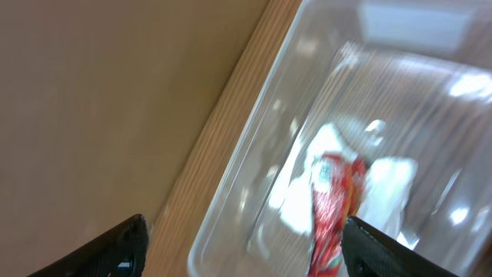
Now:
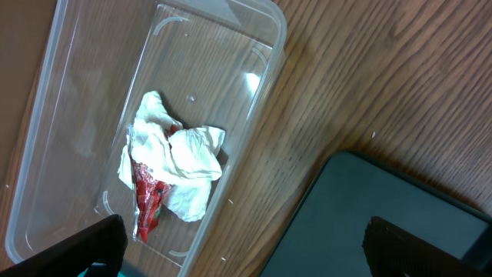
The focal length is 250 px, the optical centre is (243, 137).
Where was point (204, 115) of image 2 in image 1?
[392, 149]
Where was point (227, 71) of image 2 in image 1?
[425, 100]
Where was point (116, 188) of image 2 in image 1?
[273, 223]
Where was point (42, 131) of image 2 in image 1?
[242, 149]
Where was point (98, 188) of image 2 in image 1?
[255, 222]
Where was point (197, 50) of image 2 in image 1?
[384, 82]
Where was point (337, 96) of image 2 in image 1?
out of view
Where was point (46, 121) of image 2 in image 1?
[247, 140]
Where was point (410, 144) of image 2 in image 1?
out of view
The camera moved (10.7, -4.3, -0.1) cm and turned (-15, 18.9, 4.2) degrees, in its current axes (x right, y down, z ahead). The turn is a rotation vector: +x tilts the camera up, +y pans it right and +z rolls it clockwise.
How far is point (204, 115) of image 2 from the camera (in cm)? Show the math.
In image 1: (392, 149)
Lens distortion: small
Corrected for the turn = (392, 149) rotated by (15, -18.9, -4.2) degrees = (296, 78)
Parallax in x = 296 − 204 = 92 px
Pixels from centre = 296 − 243 = 53 px
Depth = (focal length × move right − pixels from centre × move ahead) ÷ parallax = (250 × 10.7 − 53 × (-0.1)) ÷ 92 = (2675 − (-5.3)) ÷ 92 = 2680.3 ÷ 92 = 29.1 cm
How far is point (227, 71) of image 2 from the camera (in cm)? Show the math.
In image 1: (425, 100)
Lens distortion: small
Corrected for the turn = (425, 100) rotated by (15, -18.9, -4.2) degrees = (323, 31)
Parallax in x = 323 − 227 = 96 px
Pixels from centre = 323 − 243 = 80 px
Depth = (focal length × move right − pixels from centre × move ahead) ÷ parallax = (250 × 10.7 − 80 × (-0.1)) ÷ 96 = (2675 − (-8)) ÷ 96 = 2683 ÷ 96 = 27.9 cm
